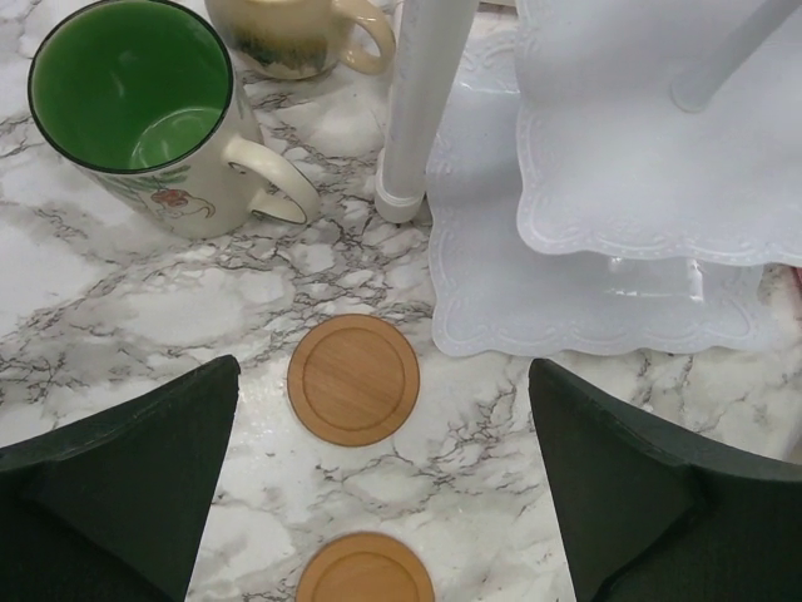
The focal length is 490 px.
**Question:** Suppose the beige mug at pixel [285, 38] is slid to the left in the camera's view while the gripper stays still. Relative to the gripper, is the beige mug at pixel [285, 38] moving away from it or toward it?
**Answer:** Away from it.

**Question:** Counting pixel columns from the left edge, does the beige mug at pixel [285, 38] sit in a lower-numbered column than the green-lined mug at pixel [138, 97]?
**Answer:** No.

